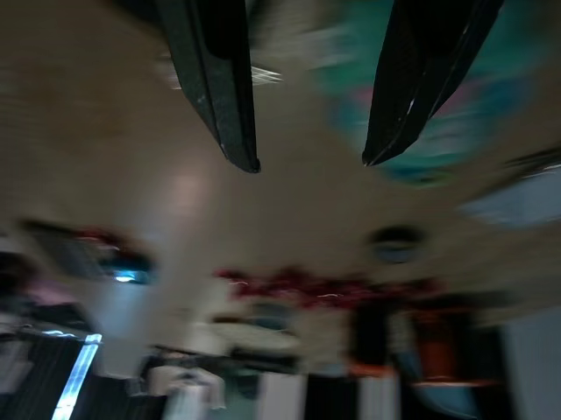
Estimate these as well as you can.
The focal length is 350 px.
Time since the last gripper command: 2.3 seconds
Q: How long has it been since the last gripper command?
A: 2.3 seconds
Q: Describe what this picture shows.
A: Two dark gripper jaws point down from the top of a dim, blurry view of a brownish surface, with a round teal item behind the right jaw and a clutter of red, black, white and orange things toward the bottom.
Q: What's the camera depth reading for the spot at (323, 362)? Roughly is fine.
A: 91 centimetres.
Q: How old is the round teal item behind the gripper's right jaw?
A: The photo doesn't show how old it is, so I can't tell.
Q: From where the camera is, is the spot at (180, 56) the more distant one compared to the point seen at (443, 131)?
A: Nope.
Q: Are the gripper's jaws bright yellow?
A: No, they're dark.
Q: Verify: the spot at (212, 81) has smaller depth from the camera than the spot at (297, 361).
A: Yep.
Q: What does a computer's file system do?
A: It organizes how files are stored, named and found on a storage device.
